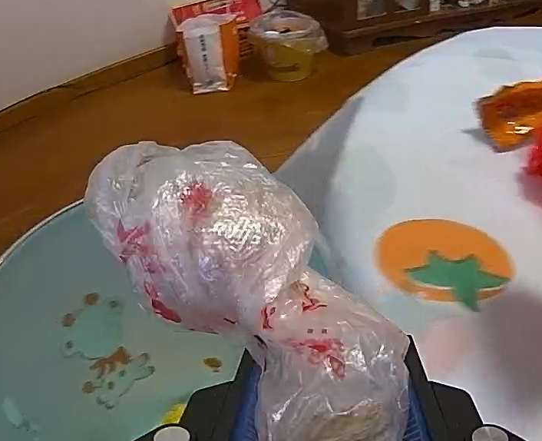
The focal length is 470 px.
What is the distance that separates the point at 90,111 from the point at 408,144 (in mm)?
1696

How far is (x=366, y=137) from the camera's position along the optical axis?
0.292 m

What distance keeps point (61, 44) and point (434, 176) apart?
73.96 inches

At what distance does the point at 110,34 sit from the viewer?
178.6 cm

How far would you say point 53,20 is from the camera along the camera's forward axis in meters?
1.636

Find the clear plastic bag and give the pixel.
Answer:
[244, 259]

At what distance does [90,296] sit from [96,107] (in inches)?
63.10

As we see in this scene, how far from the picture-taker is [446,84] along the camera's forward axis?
0.334m

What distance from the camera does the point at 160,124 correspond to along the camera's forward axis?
1.573 meters

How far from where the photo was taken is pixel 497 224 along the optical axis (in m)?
0.223

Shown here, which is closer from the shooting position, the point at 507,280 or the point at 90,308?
the point at 507,280

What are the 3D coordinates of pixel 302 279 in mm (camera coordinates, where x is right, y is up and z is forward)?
(8, -15, 121)

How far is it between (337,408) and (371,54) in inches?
74.20

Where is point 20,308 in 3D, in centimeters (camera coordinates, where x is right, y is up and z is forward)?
(-16.7, -5.6, 27.9)

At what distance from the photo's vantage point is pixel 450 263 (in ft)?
0.673

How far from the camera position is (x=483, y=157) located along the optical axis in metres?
0.266

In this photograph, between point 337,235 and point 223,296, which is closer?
point 223,296

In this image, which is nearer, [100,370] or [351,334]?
[351,334]
